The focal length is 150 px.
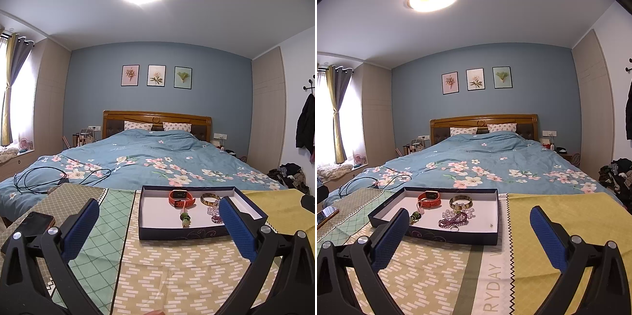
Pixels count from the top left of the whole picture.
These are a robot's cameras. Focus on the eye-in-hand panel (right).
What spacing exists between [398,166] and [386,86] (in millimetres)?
2293

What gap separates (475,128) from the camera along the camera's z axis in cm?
230.0

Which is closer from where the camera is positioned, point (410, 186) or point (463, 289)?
point (463, 289)

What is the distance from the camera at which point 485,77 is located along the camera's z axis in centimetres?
226.1

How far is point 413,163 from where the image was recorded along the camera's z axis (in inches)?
49.37

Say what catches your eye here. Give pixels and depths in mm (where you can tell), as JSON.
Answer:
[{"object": "purple bead bracelet", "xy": [453, 221]}, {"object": "phone", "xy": [321, 219]}, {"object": "yellow cloth", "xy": [577, 217], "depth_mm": 266}, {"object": "gold bangle", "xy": [461, 201]}, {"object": "shallow dark blue box", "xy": [434, 236], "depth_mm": 245}, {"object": "orange smartwatch", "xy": [429, 199]}]

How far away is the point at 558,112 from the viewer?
7.026ft

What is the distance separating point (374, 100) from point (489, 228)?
9.684ft

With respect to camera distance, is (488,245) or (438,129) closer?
(488,245)

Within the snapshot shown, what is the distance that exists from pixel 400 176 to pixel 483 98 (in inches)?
74.39

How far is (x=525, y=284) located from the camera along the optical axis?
141 mm

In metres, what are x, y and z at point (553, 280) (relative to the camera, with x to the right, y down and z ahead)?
(0.117, 0.172, 0.136)

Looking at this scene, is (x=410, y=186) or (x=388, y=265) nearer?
(x=388, y=265)

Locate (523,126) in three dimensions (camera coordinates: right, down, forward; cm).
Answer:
(75.0, -49.0, 218.7)

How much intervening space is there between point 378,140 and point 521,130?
2.517 metres

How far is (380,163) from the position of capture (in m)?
2.409

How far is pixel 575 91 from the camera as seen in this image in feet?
6.496

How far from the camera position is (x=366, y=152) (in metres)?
2.093
